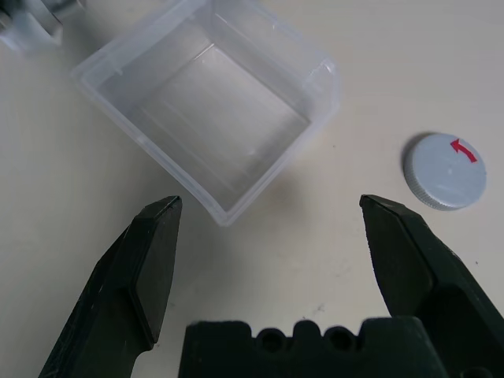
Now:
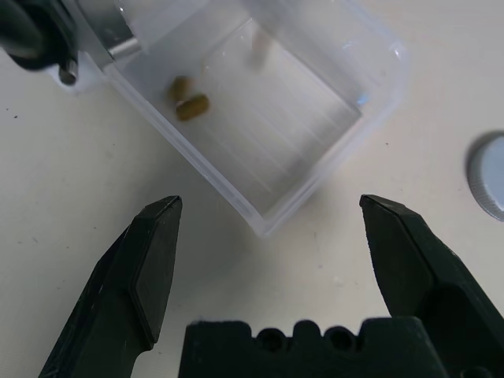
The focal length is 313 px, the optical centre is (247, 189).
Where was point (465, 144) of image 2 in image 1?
[399, 144]
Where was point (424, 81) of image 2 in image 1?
[362, 93]
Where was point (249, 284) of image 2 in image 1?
[217, 274]
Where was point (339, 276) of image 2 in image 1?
[297, 262]
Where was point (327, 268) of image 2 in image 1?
[286, 255]
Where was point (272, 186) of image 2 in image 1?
[234, 186]
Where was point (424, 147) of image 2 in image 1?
[365, 148]
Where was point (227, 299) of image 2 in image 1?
[198, 289]
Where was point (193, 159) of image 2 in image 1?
[163, 165]
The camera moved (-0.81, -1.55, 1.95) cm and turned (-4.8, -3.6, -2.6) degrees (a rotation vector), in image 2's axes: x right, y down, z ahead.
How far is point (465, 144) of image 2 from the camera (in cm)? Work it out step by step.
Same point in image 1: (399, 144)
Lens distortion: small
Without the rotation = (399, 144) rotated by (4.8, 3.6, 2.6) degrees = (429, 123)
Parallax in x = 429 − 465 = -36 px
Pixels from centre = 429 − 247 = 182 px
Depth = (focal length × move right − pixels from centre × move ahead) / parallax = (313 × (-0.81) − 182 × 1.95) / (-36) = (-253.53 − 354.9) / (-36) = -608.43 / (-36) = 16.9 cm
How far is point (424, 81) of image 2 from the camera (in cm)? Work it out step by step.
Same point in image 1: (362, 93)
Lens distortion: small
Without the rotation = (362, 93) rotated by (4.8, 3.6, 2.6) degrees = (394, 67)
Parallax in x = 394 − 424 = -30 px
Pixels from centre = 394 − 247 = 147 px
Depth = (focal length × move right − pixels from centre × move ahead) / parallax = (313 × (-0.81) − 147 × 1.95) / (-30) = (-253.53 − 286.65) / (-30) = -540.18 / (-30) = 18.0 cm
